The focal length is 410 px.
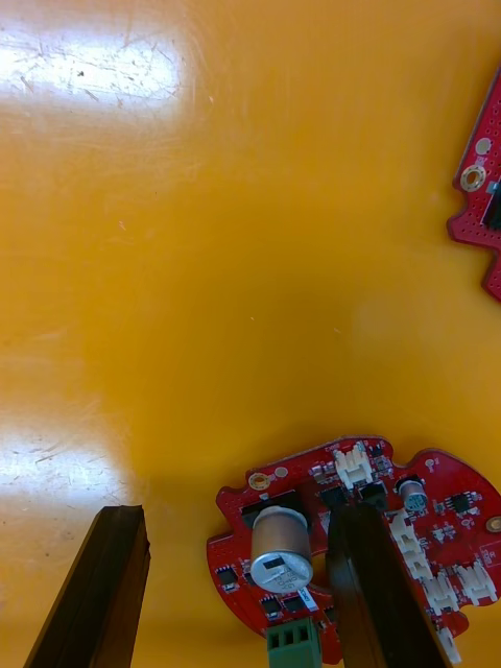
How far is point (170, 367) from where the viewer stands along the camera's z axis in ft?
0.36

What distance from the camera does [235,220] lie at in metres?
0.10

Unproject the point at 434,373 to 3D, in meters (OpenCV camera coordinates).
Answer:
(0.055, 0.014, 0.117)

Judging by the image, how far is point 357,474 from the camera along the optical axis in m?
0.10

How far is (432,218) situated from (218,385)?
0.231 ft

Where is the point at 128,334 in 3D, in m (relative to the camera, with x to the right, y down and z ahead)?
(-0.029, 0.003, 0.106)

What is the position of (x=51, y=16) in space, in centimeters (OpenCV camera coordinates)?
(-3.9, -6.4, 8.5)

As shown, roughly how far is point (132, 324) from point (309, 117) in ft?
0.22

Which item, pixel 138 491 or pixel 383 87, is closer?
pixel 383 87

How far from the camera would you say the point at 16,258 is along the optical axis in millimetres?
98

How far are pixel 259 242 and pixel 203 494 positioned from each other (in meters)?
0.07

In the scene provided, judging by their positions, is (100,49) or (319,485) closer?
(100,49)

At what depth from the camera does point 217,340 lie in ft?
0.36

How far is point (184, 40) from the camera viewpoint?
0.09 meters

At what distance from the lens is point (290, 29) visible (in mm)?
89

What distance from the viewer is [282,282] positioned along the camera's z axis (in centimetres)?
10.5

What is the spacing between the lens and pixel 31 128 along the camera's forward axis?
0.09 metres

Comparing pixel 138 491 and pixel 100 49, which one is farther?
pixel 138 491

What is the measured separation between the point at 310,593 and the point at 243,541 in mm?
30

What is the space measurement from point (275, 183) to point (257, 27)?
0.107 feet

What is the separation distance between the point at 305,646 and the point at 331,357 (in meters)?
0.09
